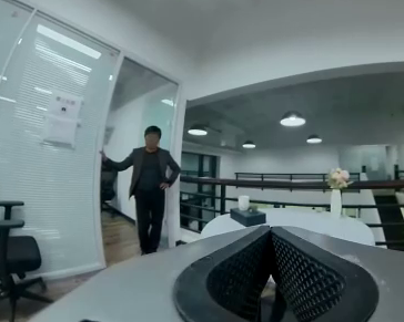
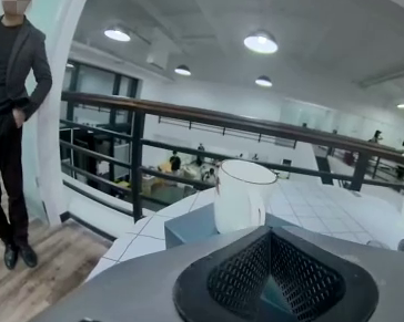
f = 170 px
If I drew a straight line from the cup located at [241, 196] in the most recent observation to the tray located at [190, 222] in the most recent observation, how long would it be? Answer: Approximately 0.10 m
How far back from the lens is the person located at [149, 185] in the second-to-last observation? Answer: Approximately 1.97 m
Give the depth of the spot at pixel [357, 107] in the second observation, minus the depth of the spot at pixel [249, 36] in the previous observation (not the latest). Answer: 2.31 m
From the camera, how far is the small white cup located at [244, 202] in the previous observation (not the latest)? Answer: Approximately 1.10 m
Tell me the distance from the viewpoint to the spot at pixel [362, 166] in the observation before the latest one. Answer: Approximately 4.56 m
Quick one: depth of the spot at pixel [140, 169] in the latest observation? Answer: Approximately 1.10 m
